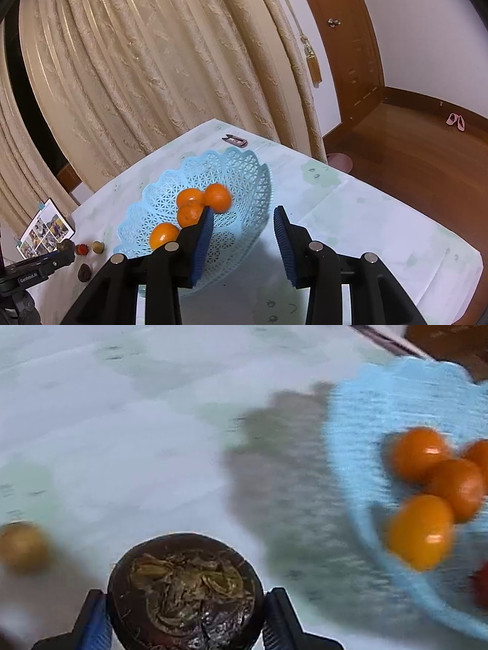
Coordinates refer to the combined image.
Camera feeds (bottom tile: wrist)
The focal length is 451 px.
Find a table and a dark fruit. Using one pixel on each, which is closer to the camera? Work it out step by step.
Table: pixel (59, 384), depth ≈ 32.6 cm
Dark fruit: pixel (184, 607), depth ≈ 10.5 cm
Depths: 10.5 < 32.6
Closer: dark fruit
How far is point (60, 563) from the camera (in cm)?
22.6
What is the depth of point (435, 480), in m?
0.240
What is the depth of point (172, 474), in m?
0.272
